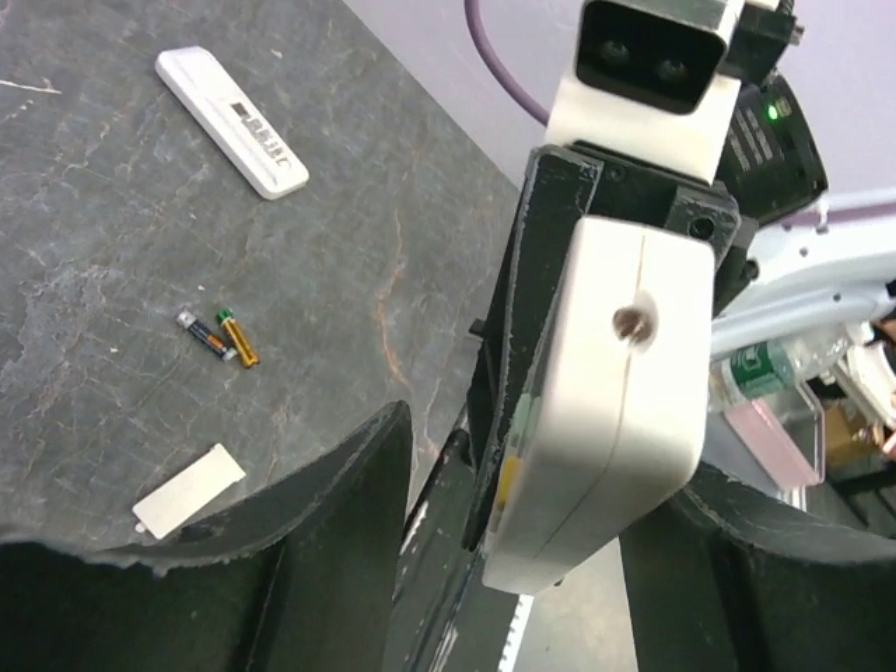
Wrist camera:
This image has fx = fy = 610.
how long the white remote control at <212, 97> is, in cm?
around 13.3 centimeters
